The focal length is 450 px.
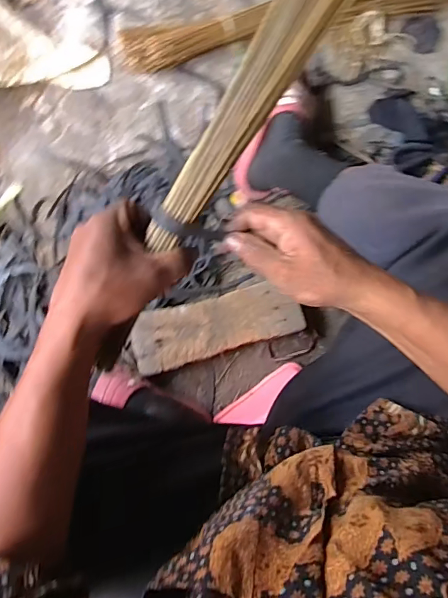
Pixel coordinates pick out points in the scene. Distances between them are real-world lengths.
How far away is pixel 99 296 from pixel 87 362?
6.0 cm

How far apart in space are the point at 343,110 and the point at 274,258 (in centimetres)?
65.1

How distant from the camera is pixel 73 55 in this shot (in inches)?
32.70

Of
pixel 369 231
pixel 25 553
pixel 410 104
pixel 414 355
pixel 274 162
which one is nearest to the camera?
pixel 25 553

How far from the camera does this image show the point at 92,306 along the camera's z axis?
13.85 inches

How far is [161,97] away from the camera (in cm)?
84.8

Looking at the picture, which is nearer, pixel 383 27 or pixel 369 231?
pixel 369 231

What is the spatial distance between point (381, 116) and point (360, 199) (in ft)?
1.160

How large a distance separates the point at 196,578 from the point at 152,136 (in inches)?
29.32

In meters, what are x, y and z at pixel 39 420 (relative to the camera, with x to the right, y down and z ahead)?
(-0.141, 0.093, 0.344)

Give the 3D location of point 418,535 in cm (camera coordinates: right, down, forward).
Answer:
(11.9, 14.5, 27.6)

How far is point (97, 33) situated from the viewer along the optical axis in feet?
2.764

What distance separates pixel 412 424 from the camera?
0.514 meters

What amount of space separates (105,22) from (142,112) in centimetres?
18.3

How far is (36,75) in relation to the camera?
82.0 cm

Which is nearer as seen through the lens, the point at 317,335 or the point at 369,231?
the point at 369,231

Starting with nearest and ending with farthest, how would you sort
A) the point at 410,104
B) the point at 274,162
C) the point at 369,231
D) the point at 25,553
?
1. the point at 25,553
2. the point at 369,231
3. the point at 274,162
4. the point at 410,104

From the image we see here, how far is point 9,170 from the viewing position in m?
0.890

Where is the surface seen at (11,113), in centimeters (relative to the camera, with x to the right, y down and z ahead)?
(-40.5, -35.4, 85.7)

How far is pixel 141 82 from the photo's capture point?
2.773 ft

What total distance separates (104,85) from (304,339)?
0.606 m

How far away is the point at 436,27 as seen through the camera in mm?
951

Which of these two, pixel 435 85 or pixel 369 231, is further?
pixel 435 85
